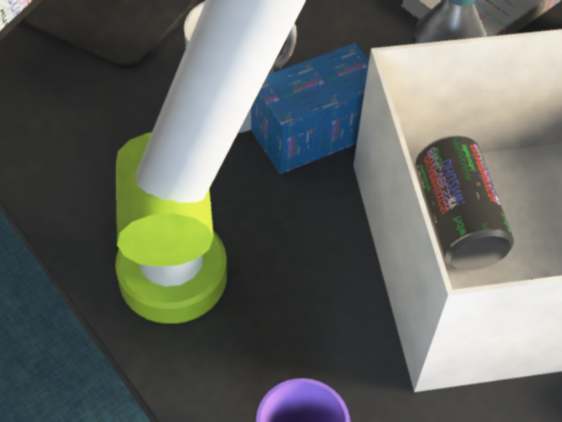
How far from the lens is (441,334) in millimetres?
725

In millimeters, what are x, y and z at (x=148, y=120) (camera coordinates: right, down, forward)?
(-145, -98, 988)

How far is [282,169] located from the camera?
0.94 metres

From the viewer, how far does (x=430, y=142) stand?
0.94m

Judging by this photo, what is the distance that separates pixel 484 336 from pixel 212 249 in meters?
0.26

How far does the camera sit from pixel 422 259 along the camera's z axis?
0.73 metres

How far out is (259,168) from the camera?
0.95 metres

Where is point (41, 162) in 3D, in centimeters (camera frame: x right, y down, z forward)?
(-25.2, -5.1, 95.0)

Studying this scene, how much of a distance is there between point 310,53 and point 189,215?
39.8cm

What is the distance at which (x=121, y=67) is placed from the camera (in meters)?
1.03

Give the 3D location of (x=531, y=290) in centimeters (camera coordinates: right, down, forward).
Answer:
(19.0, 6.0, 69.0)

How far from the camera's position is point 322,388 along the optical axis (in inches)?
27.32

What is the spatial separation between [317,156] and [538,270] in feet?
0.83

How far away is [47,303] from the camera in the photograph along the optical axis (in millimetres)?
1577

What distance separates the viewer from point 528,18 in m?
1.08
